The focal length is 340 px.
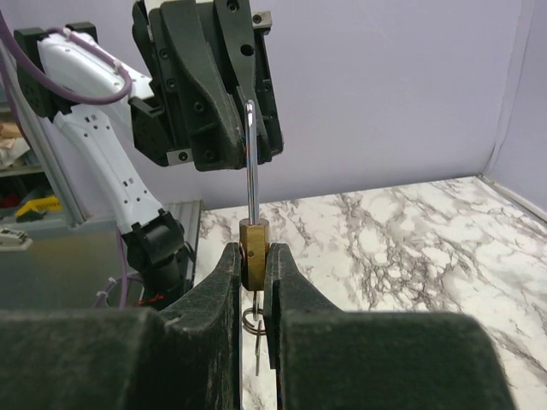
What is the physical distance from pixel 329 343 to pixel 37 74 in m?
0.512

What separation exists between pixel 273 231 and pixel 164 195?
0.305m

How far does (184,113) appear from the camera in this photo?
0.676ft

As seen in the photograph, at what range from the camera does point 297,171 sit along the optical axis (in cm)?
83.6

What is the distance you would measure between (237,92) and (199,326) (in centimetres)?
13.7

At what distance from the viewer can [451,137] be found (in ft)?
2.728

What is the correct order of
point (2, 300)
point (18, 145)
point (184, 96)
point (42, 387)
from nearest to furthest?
point (42, 387) < point (184, 96) < point (2, 300) < point (18, 145)

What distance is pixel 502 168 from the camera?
0.833 meters

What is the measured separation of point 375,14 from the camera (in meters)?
0.672

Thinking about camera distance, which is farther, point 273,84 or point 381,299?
point 273,84

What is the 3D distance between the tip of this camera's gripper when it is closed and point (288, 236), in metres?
0.565

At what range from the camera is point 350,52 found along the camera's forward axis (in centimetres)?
70.3

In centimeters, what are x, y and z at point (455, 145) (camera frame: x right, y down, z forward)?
(45.6, -15.4, 84.6)

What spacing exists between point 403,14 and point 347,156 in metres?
0.319

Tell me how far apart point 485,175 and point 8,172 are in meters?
2.489

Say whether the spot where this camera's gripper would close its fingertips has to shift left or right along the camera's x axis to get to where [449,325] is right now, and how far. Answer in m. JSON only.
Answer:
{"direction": "right", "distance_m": 0.024}

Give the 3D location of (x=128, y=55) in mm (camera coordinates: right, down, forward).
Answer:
(-290, -300, 659)

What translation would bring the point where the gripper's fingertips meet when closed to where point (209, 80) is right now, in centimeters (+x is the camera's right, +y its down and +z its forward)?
(-2.7, -8.4, 2.5)

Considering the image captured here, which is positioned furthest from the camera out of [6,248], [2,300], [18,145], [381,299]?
[18,145]

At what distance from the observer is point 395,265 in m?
0.612

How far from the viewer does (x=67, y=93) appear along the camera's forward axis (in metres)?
0.414

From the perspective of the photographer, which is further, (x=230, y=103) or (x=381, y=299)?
(x=381, y=299)

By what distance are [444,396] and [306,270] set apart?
599 millimetres

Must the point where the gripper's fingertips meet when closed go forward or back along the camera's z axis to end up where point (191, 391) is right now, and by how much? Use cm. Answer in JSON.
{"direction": "back", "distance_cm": 9.3}

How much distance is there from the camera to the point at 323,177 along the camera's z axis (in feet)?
2.795

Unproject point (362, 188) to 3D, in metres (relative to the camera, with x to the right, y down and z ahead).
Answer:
(0.230, -0.048, 0.881)
